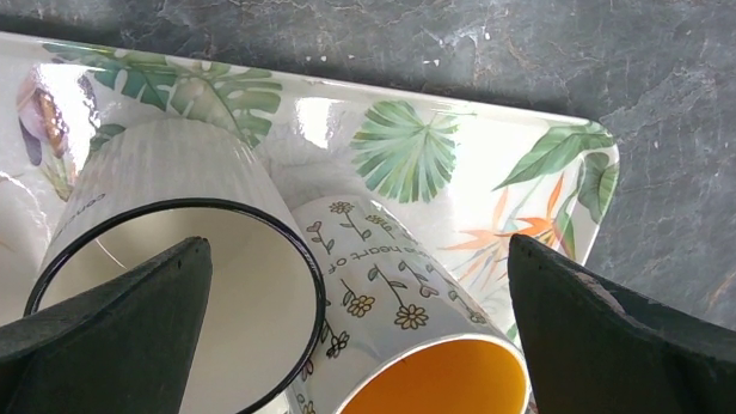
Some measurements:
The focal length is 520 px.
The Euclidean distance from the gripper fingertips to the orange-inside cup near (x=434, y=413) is 11.9 cm.
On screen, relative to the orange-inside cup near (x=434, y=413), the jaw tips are higher.
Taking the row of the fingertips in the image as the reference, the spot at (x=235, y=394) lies below it.
